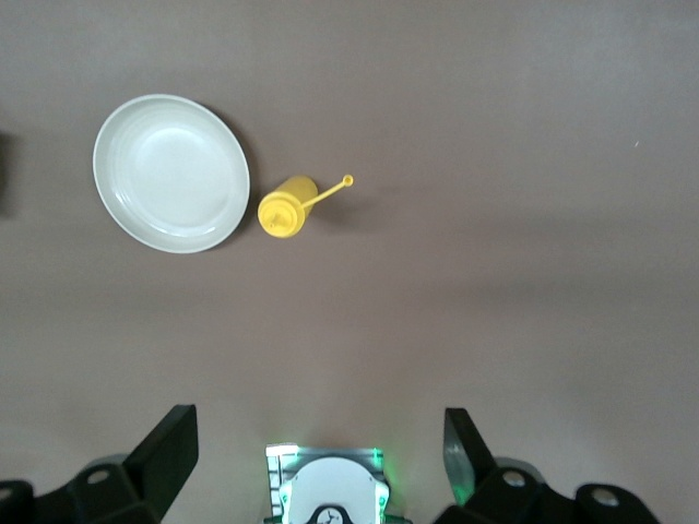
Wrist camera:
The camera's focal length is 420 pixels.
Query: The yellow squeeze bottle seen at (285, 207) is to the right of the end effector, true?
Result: nope
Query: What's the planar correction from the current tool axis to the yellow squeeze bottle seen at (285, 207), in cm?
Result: 5.2 centimetres to the left / 8.5 centimetres up
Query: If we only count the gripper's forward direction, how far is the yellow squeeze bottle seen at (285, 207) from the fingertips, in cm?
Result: approx. 26.3 centimetres
